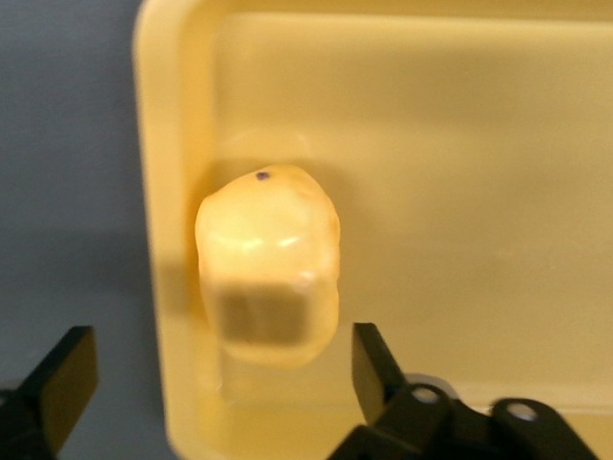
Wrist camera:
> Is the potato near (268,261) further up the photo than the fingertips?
Yes.
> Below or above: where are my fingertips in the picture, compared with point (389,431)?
In the picture, the fingertips are above point (389,431).
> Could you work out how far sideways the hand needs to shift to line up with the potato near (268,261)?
1.5 centimeters to the right or so.
